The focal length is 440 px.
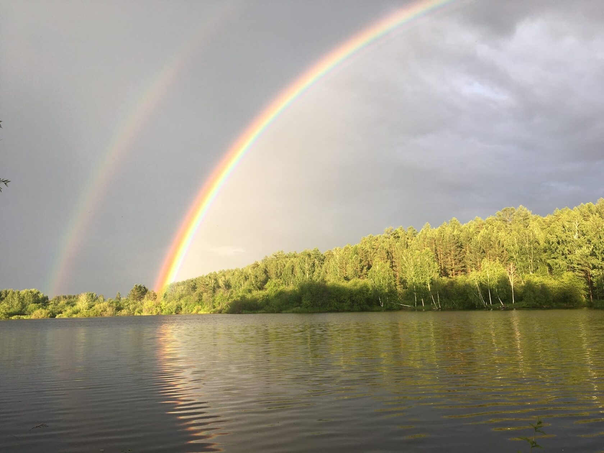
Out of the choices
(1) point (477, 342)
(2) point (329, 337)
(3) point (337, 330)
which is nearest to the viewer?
(1) point (477, 342)

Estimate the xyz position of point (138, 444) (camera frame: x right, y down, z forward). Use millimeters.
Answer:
(-5004, 6666, 13406)

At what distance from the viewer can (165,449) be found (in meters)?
12.7

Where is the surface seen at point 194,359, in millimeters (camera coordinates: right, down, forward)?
(-8762, 10839, 35625)

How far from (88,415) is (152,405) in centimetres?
247

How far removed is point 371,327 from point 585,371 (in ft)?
149

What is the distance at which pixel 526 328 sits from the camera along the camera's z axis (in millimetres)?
53844

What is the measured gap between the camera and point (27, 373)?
30656 millimetres

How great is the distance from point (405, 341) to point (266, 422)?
29.4 m

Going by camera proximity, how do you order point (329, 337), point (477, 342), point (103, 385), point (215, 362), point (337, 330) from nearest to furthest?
1. point (103, 385)
2. point (215, 362)
3. point (477, 342)
4. point (329, 337)
5. point (337, 330)

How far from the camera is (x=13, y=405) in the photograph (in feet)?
66.0

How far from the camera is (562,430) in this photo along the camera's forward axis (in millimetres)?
13070

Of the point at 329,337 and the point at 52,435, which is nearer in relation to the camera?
the point at 52,435

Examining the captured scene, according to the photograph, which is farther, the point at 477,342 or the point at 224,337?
the point at 224,337

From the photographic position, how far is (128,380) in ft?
85.2

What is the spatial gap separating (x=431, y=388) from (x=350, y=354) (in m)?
14.6

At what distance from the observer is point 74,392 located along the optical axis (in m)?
22.8

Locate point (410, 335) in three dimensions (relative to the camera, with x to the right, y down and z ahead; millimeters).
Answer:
(12312, 12312, 49562)

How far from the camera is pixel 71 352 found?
46.0 meters

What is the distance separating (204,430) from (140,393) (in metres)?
8.61

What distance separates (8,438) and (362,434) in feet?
38.6

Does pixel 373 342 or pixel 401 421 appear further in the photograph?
pixel 373 342

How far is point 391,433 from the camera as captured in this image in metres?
13.4
